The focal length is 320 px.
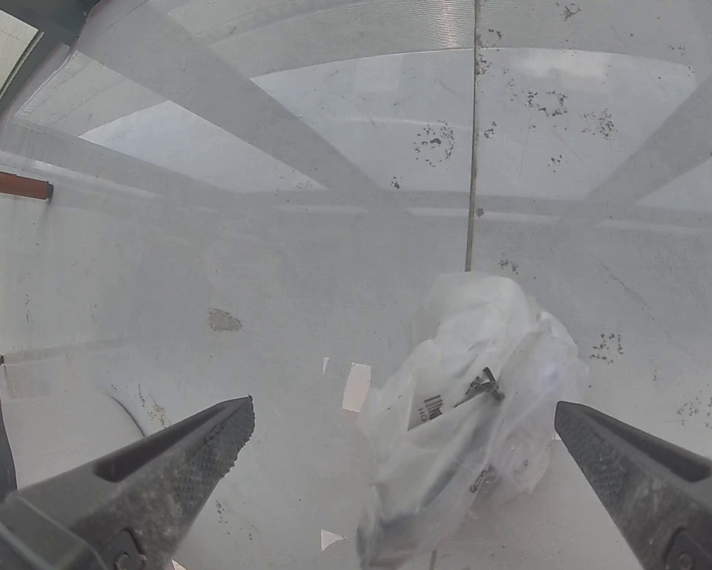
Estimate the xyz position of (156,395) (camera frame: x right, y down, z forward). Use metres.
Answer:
(-0.169, 0.094, 0.246)

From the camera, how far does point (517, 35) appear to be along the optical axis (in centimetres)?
13.7

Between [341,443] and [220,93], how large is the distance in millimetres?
266

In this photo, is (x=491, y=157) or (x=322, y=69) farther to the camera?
(x=322, y=69)

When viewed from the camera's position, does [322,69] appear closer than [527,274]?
No

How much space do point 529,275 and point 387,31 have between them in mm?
177

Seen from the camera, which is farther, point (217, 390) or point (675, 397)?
point (217, 390)

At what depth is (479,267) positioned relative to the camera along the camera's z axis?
149mm

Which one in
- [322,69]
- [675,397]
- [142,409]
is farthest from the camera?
[142,409]

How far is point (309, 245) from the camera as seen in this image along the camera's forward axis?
0.186m

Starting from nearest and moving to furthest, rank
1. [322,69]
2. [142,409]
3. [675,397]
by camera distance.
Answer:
1. [675,397]
2. [322,69]
3. [142,409]

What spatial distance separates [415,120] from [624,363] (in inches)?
6.69

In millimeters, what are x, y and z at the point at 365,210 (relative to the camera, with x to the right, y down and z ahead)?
(5, -41, 173)

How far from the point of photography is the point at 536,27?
5.19 inches

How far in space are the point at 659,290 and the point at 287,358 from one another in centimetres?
20.7

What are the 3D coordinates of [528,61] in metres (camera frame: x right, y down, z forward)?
(0.094, -0.125, 0.135)

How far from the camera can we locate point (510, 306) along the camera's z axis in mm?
109

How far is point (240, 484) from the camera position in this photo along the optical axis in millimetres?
211

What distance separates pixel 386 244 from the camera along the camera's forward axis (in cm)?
16.8

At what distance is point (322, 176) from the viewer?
0.602 ft

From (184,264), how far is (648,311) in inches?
11.65

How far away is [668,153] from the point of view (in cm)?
10.7

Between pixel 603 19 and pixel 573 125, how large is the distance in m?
0.085
